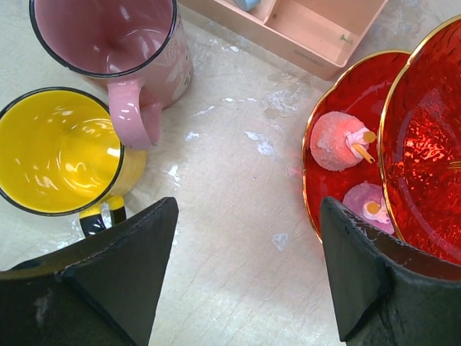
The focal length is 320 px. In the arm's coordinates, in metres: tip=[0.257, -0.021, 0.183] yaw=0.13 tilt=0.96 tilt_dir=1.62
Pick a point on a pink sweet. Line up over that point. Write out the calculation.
Pink sweet: pixel (332, 155)
Spot straight below the gripper: (233, 196)
Gap right in the picture ≈ 0.087 m
Gap up in the picture ≈ 0.038 m
Picture right, in the arm's axes = (cos(yaw), sin(yaw)) = (cos(0.13), sin(0.13)) = (0.992, 0.130)
Picture up, in the arm's axes = (-sin(yaw), cos(yaw)) = (-0.130, 0.992)
Move = gap right × picture right + gap up × picture up = 0.087 × (0.992, 0.130) + 0.038 × (-0.130, 0.992) = (0.081, 0.049) m
Goal = tip + move = (0.257, -0.021) + (0.081, 0.049) = (0.338, 0.028) m
Distance to move = √(0.081² + 0.049²) = 0.095 m
Lined up before the move (within 0.02 m)? 0.095 ≥ 0.02, so no
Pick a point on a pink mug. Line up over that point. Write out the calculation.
Pink mug: pixel (106, 19)
Spot straight below the gripper: (233, 196)
Gap right in the picture ≈ -0.109 m
Gap up in the picture ≈ 0.143 m
Picture right, in the arm's axes = (cos(yaw), sin(yaw)) = (cos(0.13), sin(0.13)) = (0.992, 0.130)
Picture up, in the arm's axes = (-sin(yaw), cos(yaw)) = (-0.130, 0.992)
Move = gap right × picture right + gap up × picture up = -0.109 × (0.992, 0.130) + 0.143 × (-0.130, 0.992) = (-0.127, 0.128) m
Goal = tip + move = (0.257, -0.021) + (-0.127, 0.128) = (0.130, 0.107) m
Distance to move = √((-0.127)² + 0.128²) = 0.180 m
Lined up before the move (within 0.02 m)? 0.180 ≥ 0.02, so no
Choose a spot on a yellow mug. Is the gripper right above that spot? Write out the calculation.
Yellow mug: pixel (64, 161)
Spot straight below the gripper: (233, 196)
Gap right in the picture ≈ -0.153 m
Gap up in the picture ≈ 0.030 m
Picture right, in the arm's axes = (cos(yaw), sin(yaw)) = (cos(0.13), sin(0.13)) = (0.992, 0.130)
Picture up, in the arm's axes = (-sin(yaw), cos(yaw)) = (-0.130, 0.992)
Move = gap right × picture right + gap up × picture up = -0.153 × (0.992, 0.130) + 0.030 × (-0.130, 0.992) = (-0.156, 0.010) m
Goal = tip + move = (0.257, -0.021) + (-0.156, 0.010) = (0.101, -0.011) m
Distance to move = √((-0.156)² + 0.010²) = 0.156 m
Lined up (within 0.02 m)? 0.156 ≥ 0.02, so no
